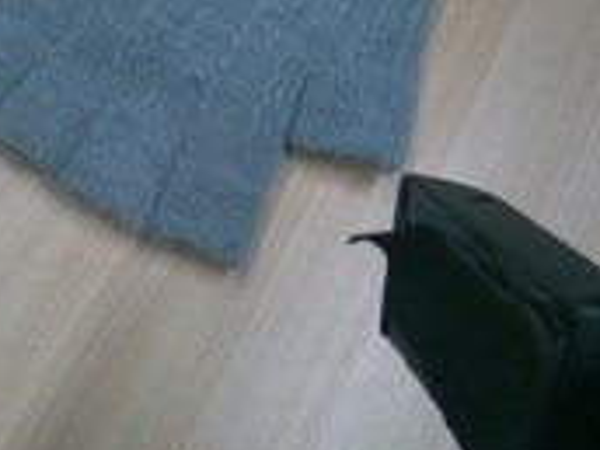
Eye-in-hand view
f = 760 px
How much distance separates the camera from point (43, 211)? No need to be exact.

~176mm

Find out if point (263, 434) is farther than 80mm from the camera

Yes

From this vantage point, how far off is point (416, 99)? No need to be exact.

~213mm

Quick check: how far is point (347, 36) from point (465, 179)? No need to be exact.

~49mm

